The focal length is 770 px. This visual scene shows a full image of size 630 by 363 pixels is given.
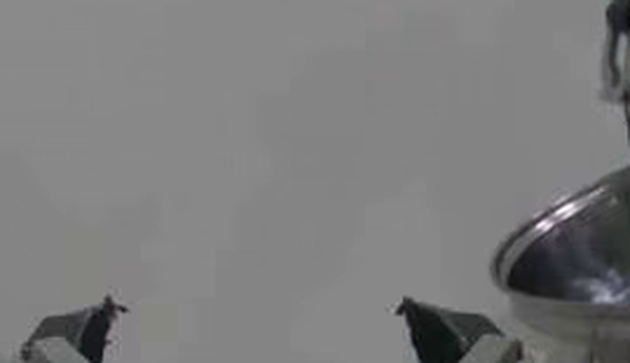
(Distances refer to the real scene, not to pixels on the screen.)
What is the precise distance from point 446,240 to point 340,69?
0.582ft

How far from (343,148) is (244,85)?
10.3 cm

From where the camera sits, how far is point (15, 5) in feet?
2.190

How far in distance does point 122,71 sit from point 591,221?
0.401m

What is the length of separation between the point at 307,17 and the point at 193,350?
0.317m

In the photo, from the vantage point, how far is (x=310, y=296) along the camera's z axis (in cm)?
70.4

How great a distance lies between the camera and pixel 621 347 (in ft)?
1.087

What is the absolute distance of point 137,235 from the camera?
692mm

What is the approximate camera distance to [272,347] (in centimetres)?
70.8

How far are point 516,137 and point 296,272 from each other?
227 mm

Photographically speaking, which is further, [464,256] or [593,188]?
[464,256]

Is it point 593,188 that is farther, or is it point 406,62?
point 406,62

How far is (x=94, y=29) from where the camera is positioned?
0.672 m

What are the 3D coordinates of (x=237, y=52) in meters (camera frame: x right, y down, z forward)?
(-0.070, -0.115, 0.677)

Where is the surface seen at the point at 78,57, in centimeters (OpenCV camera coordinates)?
(-21.5, -11.2, 67.4)

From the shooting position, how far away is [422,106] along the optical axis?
27.10 inches

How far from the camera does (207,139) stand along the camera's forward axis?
2.246ft

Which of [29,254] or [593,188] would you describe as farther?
[29,254]

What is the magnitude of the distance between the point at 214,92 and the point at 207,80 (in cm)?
1.2

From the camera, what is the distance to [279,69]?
68.0 cm

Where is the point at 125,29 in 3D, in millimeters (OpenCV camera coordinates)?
(-171, -137, 672)
